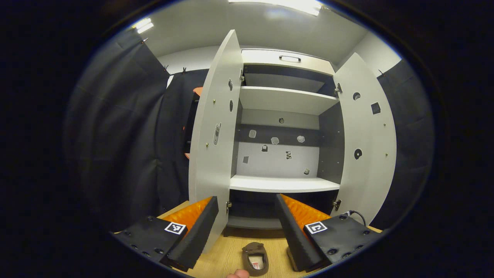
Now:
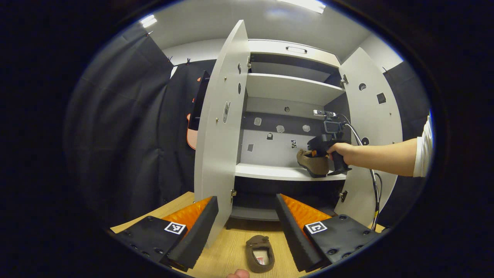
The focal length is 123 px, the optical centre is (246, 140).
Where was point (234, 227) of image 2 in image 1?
[231, 235]
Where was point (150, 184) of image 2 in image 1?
[149, 193]
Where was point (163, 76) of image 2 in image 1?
[160, 86]
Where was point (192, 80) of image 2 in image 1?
[188, 90]
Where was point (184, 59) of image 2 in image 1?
[180, 68]
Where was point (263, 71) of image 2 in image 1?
[256, 83]
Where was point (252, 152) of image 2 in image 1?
[248, 164]
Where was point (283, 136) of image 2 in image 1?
[278, 147]
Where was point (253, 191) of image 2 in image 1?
[250, 201]
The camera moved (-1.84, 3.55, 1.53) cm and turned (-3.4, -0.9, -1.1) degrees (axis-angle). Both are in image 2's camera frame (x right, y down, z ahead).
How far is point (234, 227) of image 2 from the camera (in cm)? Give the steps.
Same point in image 1: (231, 235)
Lens distortion: too large to triangulate
Depth ≈ 43.8 cm
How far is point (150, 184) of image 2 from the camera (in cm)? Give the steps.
Same point in image 1: (149, 193)
Lens distortion: too large to triangulate
Depth ≈ 75.6 cm
